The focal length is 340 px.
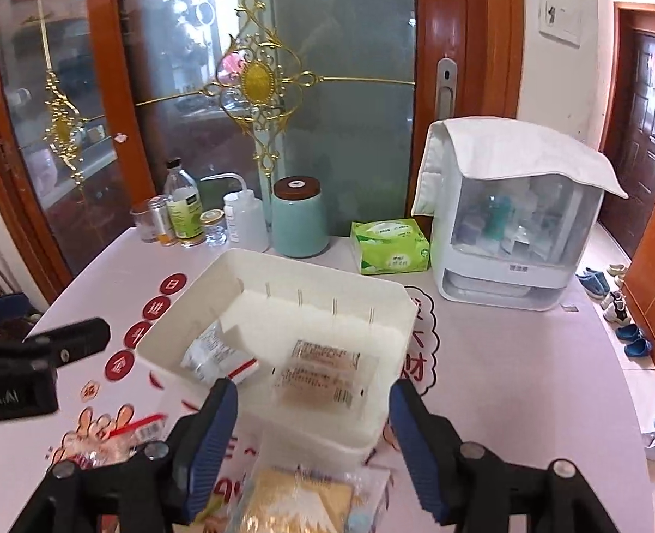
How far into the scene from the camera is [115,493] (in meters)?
0.053

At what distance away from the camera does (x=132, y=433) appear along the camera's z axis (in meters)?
0.340

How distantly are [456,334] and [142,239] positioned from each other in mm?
725

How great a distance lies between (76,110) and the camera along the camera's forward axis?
0.653 meters

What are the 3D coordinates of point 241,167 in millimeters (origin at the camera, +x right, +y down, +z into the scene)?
(-185, -217, 686)

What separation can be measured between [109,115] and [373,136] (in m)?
0.602

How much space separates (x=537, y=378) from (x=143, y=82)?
939 mm

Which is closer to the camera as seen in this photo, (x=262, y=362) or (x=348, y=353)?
(x=348, y=353)

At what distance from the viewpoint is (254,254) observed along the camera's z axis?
517mm

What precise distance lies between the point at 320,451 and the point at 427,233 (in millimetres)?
477

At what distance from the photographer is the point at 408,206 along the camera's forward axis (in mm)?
671

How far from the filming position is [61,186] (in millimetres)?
822

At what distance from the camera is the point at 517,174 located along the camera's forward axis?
1.216ft

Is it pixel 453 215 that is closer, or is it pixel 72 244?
pixel 453 215

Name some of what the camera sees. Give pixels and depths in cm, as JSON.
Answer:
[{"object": "green tissue pack", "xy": [388, 245], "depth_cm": 57.5}, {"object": "yellow cracker pack", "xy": [295, 514], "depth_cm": 26.2}, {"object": "teal canister", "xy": [298, 217], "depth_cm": 59.7}, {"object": "white plastic bin", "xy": [366, 298], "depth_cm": 48.1}, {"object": "white-and-red snack packet", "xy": [217, 353], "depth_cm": 40.6}, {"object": "white cloth-covered appliance", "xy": [513, 217], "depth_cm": 44.4}]

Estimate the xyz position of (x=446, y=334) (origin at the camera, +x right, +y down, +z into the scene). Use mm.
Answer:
(186, 103, 487)

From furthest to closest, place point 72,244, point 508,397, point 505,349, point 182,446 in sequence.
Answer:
point 72,244 > point 505,349 > point 508,397 > point 182,446

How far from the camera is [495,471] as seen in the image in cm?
6.2
